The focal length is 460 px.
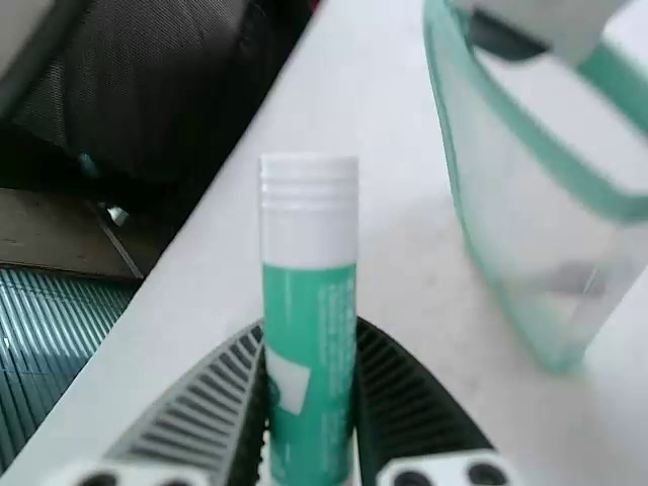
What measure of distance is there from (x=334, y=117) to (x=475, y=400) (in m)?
0.271

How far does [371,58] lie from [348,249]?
36.7 centimetres

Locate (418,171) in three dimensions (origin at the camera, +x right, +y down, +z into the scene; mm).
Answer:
(77, -59, 376)

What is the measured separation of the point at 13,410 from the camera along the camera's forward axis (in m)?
0.783

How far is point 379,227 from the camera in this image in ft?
1.257

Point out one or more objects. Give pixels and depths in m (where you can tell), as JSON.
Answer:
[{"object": "green-and-white glue stick", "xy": [309, 233], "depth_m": 0.097}, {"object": "translucent pouch", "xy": [527, 203]}]

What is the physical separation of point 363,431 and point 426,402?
14mm

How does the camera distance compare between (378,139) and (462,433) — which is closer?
(462,433)

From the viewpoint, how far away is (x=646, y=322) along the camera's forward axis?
11.04 inches

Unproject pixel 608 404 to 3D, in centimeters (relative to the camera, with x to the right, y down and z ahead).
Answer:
(17.2, 9.8, 27.8)

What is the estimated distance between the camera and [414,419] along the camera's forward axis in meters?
0.089

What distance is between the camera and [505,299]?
1.059 feet

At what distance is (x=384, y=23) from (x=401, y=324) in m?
0.274

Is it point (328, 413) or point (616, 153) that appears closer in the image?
point (328, 413)

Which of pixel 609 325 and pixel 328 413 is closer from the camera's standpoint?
pixel 328 413

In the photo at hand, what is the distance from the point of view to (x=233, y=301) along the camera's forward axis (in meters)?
0.443

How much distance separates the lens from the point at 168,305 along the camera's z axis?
0.489 meters

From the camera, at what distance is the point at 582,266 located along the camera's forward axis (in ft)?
0.992
